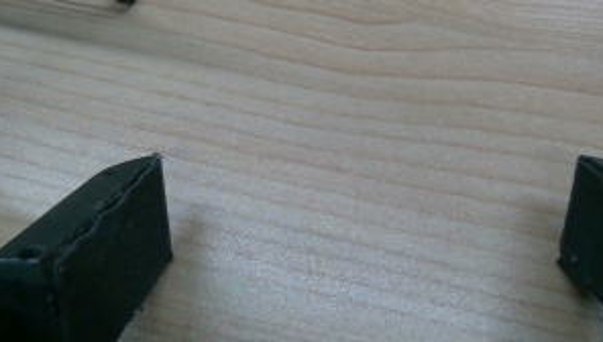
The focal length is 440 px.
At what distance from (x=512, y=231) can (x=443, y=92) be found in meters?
0.039

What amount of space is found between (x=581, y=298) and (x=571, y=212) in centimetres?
2.4

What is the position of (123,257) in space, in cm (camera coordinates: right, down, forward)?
(-2.8, 1.4, 7.3)

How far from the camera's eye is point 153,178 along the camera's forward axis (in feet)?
0.267

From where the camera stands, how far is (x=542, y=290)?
9.1 cm

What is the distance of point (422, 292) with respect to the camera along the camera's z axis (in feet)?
0.306

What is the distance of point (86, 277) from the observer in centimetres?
6.4

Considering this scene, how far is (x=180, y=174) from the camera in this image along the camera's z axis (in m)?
0.109

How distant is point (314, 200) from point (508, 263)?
4.5cm

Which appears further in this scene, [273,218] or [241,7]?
[241,7]

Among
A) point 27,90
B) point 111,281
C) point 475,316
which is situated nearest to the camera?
point 111,281

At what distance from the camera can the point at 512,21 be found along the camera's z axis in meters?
0.122

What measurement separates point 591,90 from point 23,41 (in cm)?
15.8

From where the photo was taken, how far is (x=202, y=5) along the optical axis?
131 mm

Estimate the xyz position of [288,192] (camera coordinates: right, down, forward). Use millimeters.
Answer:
(-3, 5, 105)

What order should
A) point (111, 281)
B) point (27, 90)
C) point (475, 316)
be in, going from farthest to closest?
point (27, 90) → point (475, 316) → point (111, 281)

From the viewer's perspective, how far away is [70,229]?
6.3 cm

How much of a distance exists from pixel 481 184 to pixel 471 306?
2.8 cm

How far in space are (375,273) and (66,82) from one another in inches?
3.78

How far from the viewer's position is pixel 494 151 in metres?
0.105

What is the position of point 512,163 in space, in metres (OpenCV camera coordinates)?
(0.051, -0.002, 0.104)

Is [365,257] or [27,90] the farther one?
[27,90]

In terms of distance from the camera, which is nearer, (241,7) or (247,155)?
(247,155)
